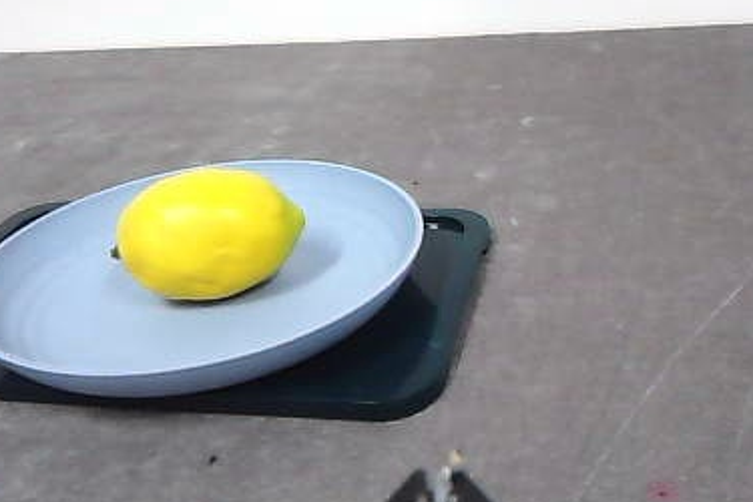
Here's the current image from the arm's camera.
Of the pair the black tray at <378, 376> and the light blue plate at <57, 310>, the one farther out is the light blue plate.
